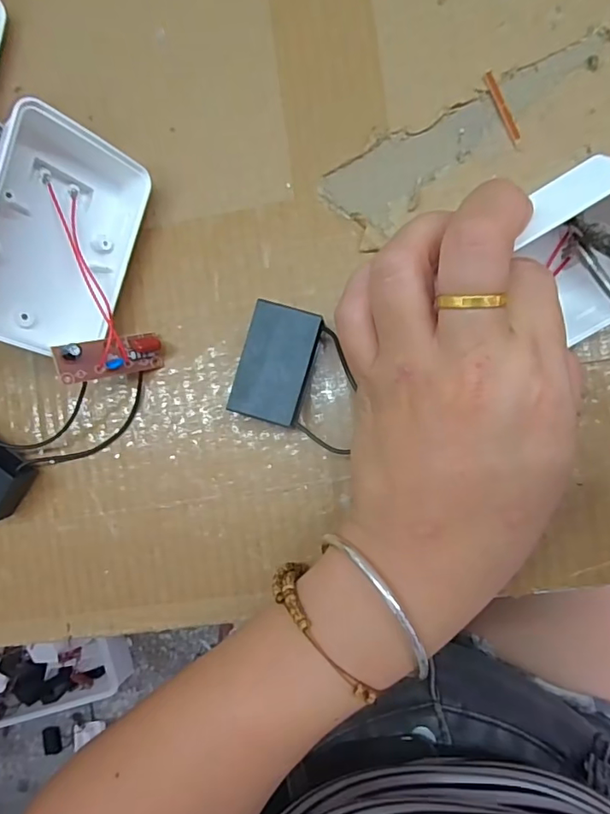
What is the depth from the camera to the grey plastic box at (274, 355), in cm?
21.8
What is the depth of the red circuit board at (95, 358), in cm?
21.8
